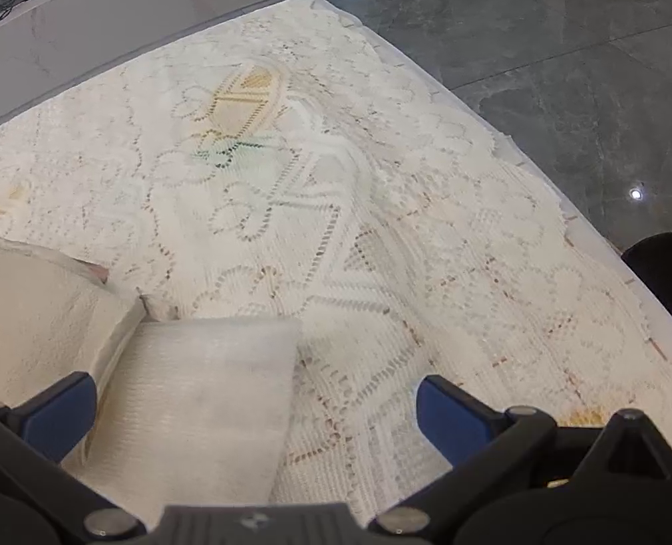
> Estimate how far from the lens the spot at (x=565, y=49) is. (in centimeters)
103.8
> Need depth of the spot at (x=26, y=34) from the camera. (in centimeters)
119.7
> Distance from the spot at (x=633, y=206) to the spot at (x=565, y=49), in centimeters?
52.2
